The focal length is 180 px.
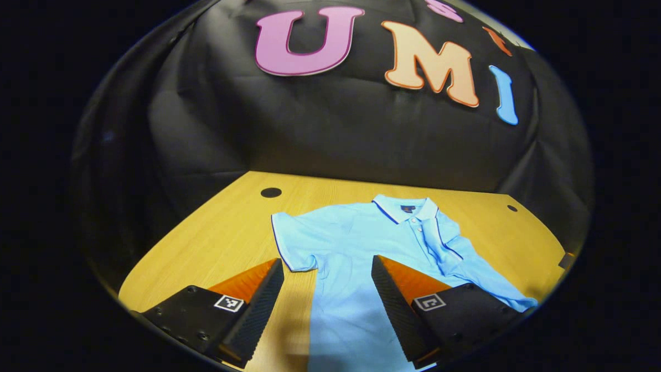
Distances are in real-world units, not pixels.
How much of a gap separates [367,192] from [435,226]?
22.2 cm

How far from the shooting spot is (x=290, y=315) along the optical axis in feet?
0.500

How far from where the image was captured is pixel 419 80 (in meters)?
0.355

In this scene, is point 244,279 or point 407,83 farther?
point 407,83

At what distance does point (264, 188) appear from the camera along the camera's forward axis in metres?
0.447

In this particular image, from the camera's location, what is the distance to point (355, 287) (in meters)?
0.198

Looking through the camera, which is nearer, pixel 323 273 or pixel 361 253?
pixel 323 273

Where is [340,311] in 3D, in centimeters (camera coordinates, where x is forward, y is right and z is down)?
(16.0, 1.2, 16.9)

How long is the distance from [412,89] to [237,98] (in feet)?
1.607

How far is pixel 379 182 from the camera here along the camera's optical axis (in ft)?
1.758

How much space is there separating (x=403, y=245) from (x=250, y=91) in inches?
22.35

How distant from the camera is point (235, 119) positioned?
43.9 centimetres

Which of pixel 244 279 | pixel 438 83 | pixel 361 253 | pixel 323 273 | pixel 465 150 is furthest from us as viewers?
pixel 465 150

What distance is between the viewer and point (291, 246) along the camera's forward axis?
25.8 cm

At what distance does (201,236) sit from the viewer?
0.244m

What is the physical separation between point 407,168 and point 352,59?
0.389 meters

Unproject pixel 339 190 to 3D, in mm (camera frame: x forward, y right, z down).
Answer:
(477, 25, 14)
